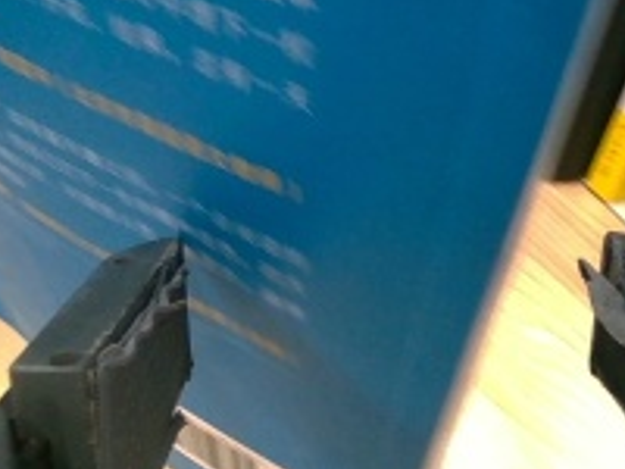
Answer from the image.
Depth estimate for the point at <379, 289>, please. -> 101 millimeters
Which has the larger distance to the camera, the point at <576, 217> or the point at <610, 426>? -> The point at <576, 217>
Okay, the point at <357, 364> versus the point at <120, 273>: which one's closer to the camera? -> The point at <120, 273>
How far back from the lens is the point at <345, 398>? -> 124 millimeters
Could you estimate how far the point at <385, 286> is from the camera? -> 103 millimeters
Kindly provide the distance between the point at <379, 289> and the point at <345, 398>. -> 31 millimeters
